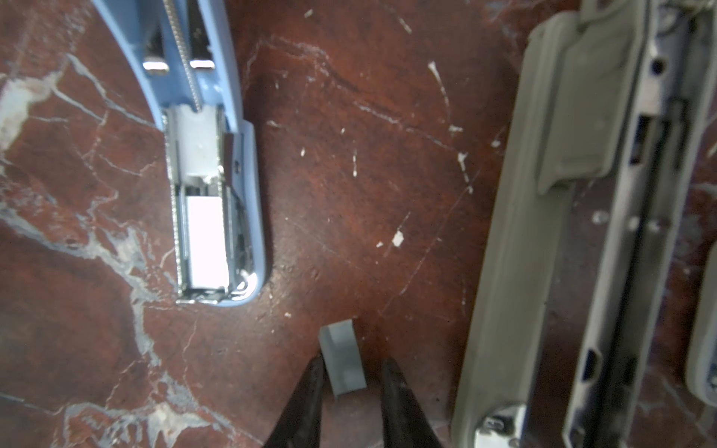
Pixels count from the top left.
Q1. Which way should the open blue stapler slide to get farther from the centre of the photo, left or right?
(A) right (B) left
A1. (B)

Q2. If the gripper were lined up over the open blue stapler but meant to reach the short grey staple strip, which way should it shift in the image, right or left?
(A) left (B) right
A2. (B)

